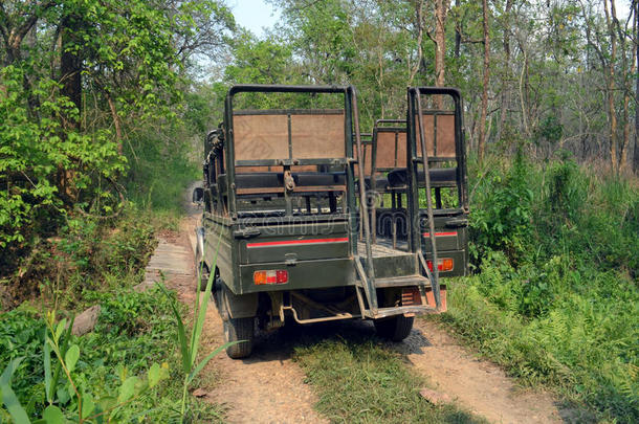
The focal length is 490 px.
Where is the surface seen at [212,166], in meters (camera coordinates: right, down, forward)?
(-1.44, -0.61, 6.54)

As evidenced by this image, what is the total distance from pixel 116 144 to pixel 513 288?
8218 mm

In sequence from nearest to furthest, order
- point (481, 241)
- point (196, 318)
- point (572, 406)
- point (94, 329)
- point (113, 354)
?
1. point (196, 318)
2. point (572, 406)
3. point (113, 354)
4. point (94, 329)
5. point (481, 241)

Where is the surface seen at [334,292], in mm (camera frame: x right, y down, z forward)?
(159, 845, 5098)

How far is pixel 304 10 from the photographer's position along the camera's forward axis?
76.3ft

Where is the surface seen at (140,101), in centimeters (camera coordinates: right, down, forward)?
(-397, -247, 1082)

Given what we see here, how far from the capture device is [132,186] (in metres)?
14.2

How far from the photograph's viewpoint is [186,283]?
816cm

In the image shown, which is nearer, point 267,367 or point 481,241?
point 267,367

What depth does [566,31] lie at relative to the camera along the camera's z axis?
15.3m

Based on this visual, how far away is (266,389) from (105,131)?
7843mm

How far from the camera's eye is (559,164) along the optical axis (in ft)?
31.1

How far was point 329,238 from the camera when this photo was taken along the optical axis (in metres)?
4.51

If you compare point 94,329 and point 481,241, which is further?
point 481,241

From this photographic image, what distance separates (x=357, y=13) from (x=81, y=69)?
41.7 feet

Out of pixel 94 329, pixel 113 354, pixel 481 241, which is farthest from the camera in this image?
pixel 481 241

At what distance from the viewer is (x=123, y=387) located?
1889mm

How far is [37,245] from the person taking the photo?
33.0 ft

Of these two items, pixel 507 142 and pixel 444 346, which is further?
pixel 507 142

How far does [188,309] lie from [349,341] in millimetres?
2427

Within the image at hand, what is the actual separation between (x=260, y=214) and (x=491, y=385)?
381cm

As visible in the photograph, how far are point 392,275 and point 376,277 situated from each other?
0.16m

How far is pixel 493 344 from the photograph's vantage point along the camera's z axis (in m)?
5.29
